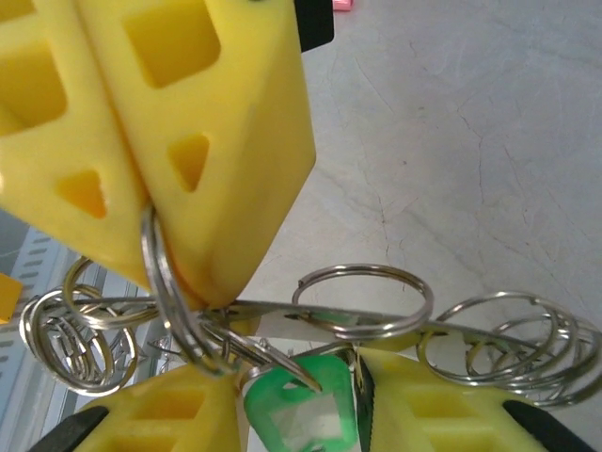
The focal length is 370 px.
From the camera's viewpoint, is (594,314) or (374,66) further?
(374,66)

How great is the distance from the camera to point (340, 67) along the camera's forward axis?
0.354 metres

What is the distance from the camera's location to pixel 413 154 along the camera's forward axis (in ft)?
0.923

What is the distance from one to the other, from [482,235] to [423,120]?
0.367 feet

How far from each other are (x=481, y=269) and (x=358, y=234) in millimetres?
79

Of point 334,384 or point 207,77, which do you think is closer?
point 207,77

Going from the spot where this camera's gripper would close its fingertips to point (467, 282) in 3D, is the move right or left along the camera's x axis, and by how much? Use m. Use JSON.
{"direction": "right", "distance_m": 0.102}

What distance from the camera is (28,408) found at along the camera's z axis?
0.237 metres

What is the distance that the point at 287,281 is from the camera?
0.248 m

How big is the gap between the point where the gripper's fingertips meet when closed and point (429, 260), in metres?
0.165

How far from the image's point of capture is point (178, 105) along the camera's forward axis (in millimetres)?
45

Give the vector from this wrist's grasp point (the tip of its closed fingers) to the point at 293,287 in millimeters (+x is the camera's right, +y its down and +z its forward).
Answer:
(-4, 5, 152)

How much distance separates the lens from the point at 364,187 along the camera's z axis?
0.275m

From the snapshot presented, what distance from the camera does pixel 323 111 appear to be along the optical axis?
0.327m

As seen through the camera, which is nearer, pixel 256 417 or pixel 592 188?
pixel 256 417

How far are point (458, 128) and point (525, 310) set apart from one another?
0.481ft

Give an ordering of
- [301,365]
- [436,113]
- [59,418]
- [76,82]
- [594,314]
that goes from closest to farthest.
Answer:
[76,82] < [301,365] < [594,314] < [59,418] < [436,113]

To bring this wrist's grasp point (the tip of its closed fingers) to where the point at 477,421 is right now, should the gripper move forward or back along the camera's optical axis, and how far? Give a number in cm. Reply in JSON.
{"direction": "back", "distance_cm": 3.5}

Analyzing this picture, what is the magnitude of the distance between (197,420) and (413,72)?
0.340m

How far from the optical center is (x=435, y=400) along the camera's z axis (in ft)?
0.227

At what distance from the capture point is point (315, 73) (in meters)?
0.357

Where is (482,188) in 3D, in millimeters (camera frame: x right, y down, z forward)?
(128, -27, 254)

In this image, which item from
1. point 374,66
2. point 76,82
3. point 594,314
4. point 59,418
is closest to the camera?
point 76,82

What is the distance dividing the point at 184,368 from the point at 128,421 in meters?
0.019

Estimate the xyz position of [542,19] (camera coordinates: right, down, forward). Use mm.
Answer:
(223, -188, 332)

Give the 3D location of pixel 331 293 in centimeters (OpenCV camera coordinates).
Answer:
(2.2, 4.2, 23.7)

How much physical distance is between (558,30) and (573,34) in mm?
12
